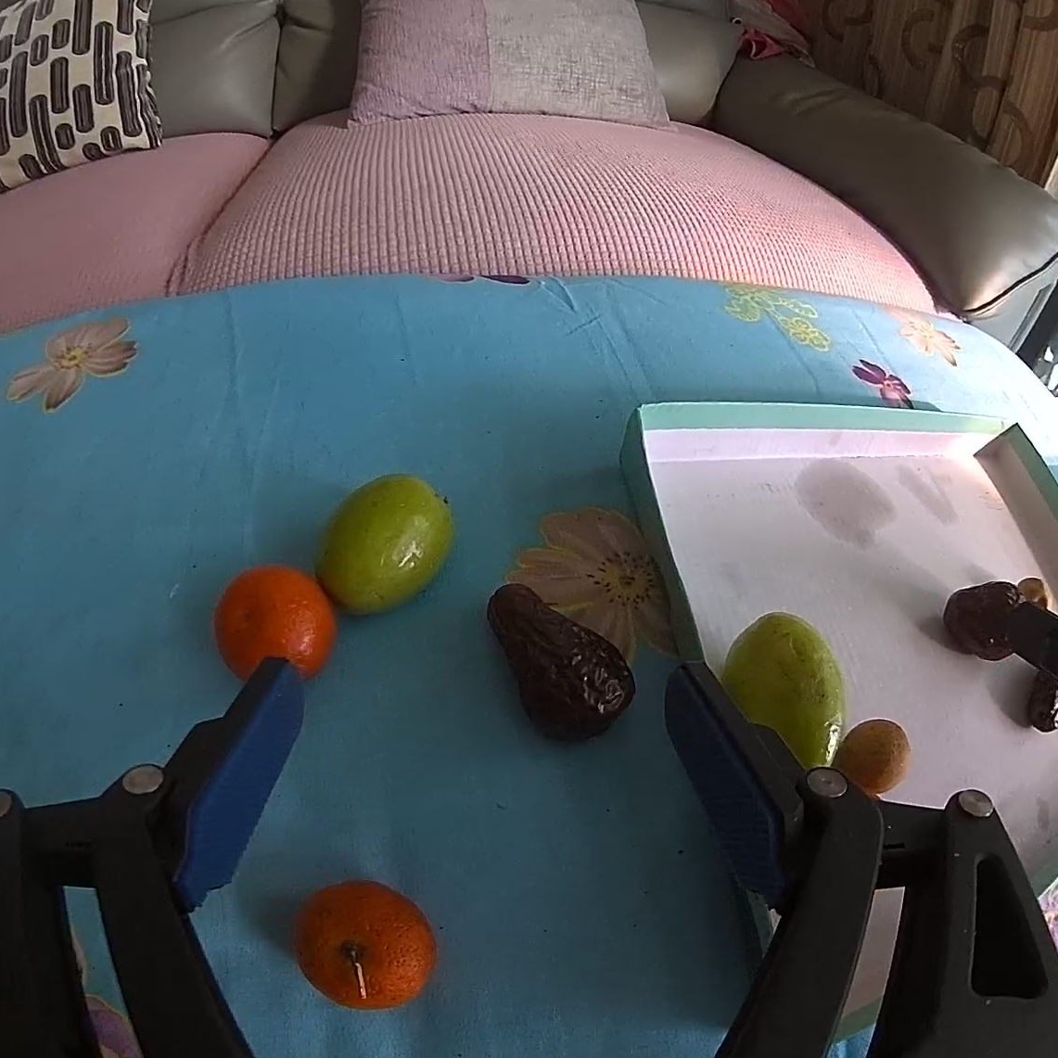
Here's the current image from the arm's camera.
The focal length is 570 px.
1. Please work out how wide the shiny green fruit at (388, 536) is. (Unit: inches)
Close to 1.9in.
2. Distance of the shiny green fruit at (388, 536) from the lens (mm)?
That's 174mm.
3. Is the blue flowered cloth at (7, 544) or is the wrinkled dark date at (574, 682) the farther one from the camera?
The blue flowered cloth, it's more distant.
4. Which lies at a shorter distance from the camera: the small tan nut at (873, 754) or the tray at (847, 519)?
Closer: the small tan nut
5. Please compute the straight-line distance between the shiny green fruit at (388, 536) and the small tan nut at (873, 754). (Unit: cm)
~17.2cm
